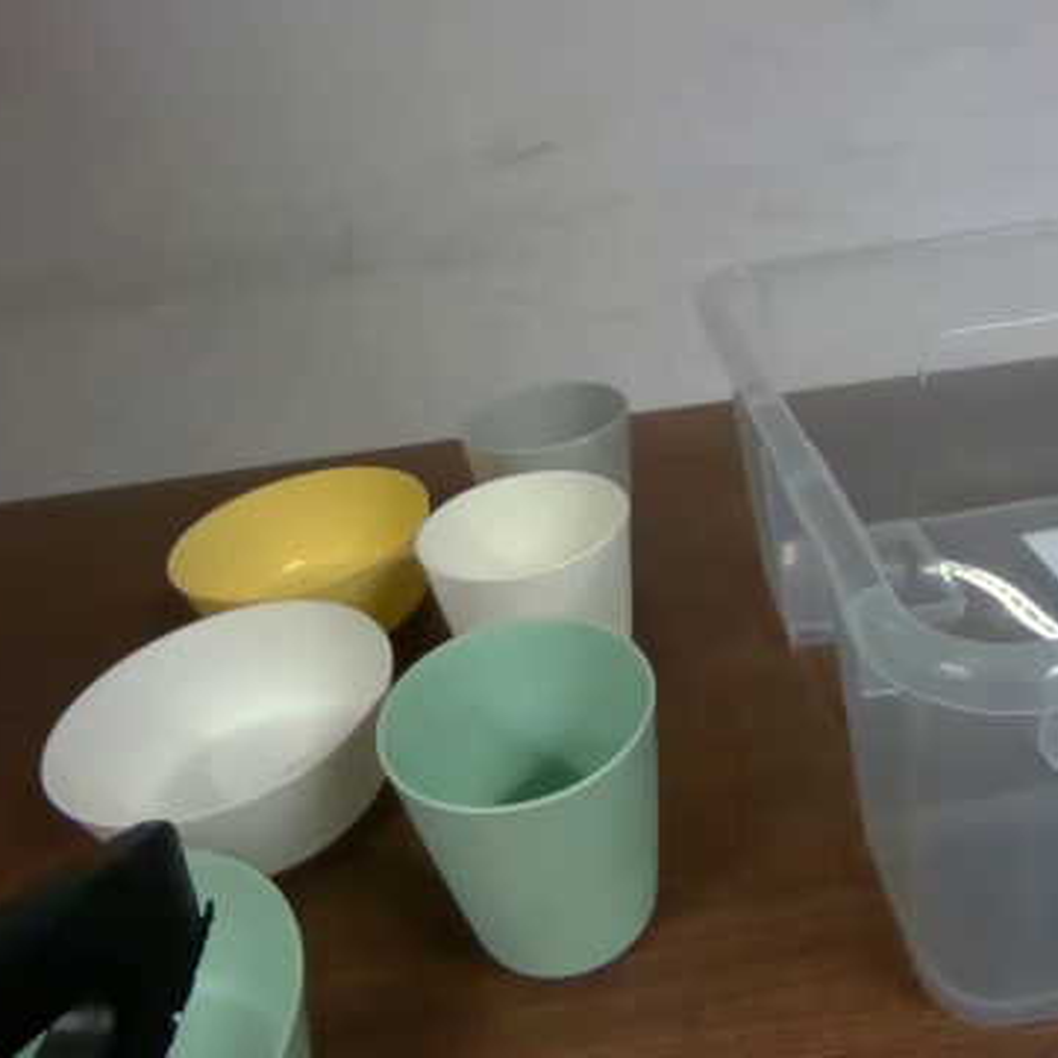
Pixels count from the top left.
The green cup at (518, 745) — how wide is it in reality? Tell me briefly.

Approximately 6.3cm.

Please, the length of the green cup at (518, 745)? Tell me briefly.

9.8cm end to end.

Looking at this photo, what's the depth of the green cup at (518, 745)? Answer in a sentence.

I'd estimate 29.7cm.

